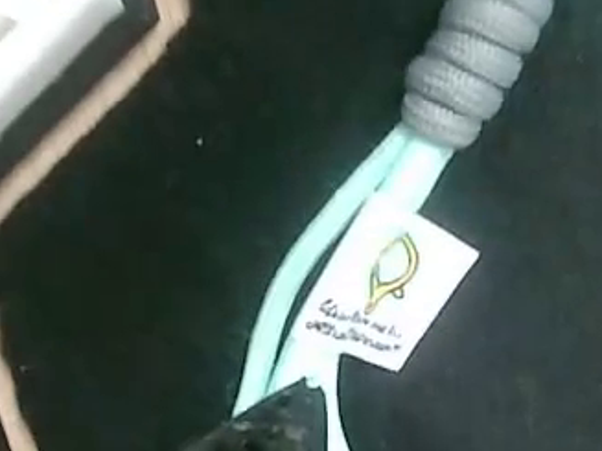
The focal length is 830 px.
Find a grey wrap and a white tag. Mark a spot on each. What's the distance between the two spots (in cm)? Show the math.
Grey wrap: pixel (488, 4), depth ≈ 14.0 cm
White tag: pixel (385, 299), depth ≈ 15.9 cm
Gap across the image ≈ 5.2 cm
Depth gap = 15.9 - 14.0 = 1.9 cm
Total distance = sqrt(gap across the image^2 + depth gap^2) = sqrt(5.2^2 + 1.9^2) = 5.5 cm
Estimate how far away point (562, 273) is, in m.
0.16
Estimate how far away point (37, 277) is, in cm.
15.6
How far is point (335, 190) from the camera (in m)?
0.15
